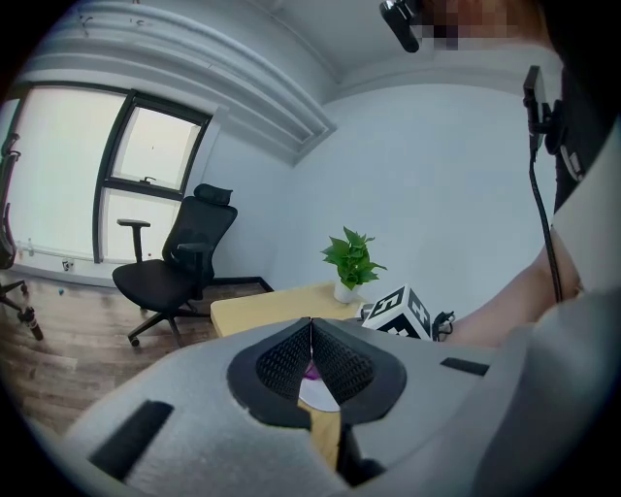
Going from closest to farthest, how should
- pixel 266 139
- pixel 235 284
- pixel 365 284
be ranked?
1. pixel 365 284
2. pixel 266 139
3. pixel 235 284

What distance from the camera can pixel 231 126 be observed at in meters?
1.07

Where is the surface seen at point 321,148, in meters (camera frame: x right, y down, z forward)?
(0.118, -1.071, 1.410)

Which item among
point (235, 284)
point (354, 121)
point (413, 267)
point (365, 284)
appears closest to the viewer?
point (413, 267)

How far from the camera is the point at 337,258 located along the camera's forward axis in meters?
0.49

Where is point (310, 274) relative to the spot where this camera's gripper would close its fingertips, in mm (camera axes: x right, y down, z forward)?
(-15, 208, 1268)

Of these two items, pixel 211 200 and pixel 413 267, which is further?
pixel 211 200

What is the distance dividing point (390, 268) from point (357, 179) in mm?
748

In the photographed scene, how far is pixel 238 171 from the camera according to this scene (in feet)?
4.23

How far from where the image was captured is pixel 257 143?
4.295 ft

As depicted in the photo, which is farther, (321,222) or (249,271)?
(249,271)

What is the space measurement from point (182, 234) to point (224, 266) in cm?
65.9

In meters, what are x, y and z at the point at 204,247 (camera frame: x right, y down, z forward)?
(-0.561, 0.001, 0.675)

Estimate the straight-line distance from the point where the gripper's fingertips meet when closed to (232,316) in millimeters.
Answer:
312

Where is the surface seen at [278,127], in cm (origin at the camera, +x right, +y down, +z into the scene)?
(-35.9, -134.7, 136.8)

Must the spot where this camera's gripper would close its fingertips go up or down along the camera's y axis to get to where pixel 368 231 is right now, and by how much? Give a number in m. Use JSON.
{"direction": "up", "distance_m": 0.166}

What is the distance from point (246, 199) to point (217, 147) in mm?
596

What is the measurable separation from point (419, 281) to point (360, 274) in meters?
0.55

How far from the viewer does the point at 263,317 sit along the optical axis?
35.4 cm

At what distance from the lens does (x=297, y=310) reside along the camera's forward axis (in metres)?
0.43

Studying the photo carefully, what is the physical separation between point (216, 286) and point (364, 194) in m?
1.78

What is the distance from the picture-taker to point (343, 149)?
1225mm

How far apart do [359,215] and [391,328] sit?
105.1 centimetres

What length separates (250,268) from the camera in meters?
1.75

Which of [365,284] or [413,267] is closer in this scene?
[413,267]

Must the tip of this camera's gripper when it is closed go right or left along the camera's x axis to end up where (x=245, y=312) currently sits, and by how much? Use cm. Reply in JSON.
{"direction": "left", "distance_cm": 18.0}

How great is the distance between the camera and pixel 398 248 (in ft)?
2.90
